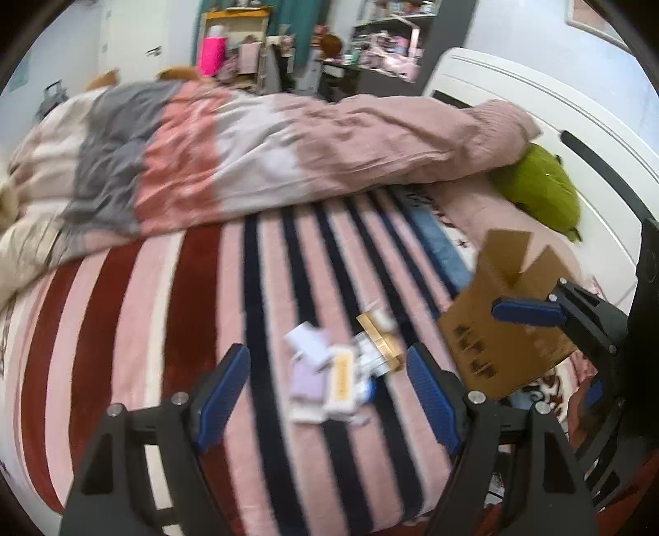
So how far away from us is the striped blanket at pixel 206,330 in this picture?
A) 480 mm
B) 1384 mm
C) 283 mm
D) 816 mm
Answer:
C) 283 mm
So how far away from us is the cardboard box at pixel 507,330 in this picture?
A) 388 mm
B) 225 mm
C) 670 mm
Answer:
B) 225 mm
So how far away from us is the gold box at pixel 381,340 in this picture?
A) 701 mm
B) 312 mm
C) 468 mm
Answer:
B) 312 mm
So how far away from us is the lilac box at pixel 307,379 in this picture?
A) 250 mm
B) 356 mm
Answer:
A) 250 mm
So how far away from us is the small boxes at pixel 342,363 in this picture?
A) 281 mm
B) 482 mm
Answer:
A) 281 mm
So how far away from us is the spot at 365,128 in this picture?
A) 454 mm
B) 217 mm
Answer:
A) 454 mm
